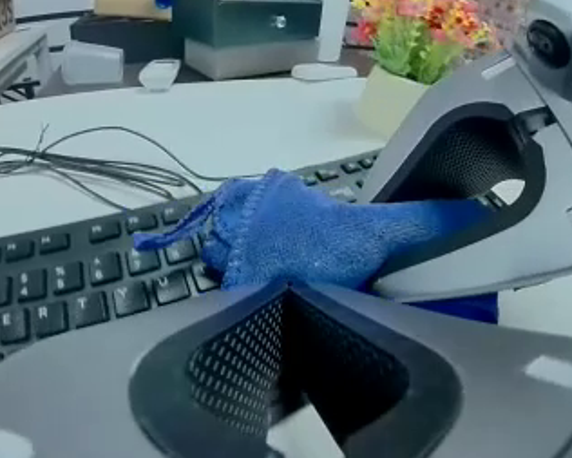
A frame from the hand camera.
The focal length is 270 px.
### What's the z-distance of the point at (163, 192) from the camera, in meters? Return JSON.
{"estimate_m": 0.196}

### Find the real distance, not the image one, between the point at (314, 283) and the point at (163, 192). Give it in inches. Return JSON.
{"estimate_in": 5.5}

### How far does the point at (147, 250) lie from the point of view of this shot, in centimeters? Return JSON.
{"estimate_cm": 13.4}

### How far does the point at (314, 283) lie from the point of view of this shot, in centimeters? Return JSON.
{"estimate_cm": 11.8}

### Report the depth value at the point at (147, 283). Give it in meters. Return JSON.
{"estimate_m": 0.125}

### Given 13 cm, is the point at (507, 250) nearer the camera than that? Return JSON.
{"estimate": true}

